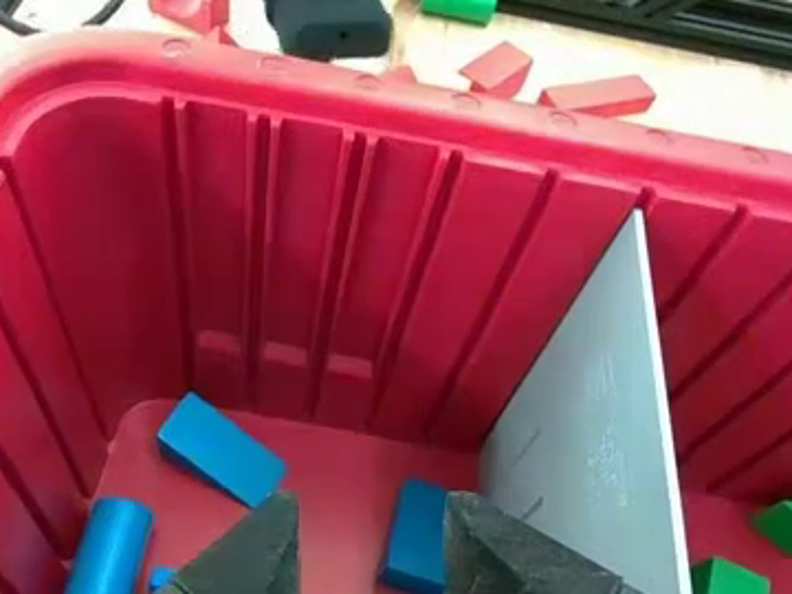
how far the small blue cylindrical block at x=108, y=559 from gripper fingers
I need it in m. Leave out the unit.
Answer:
0.23
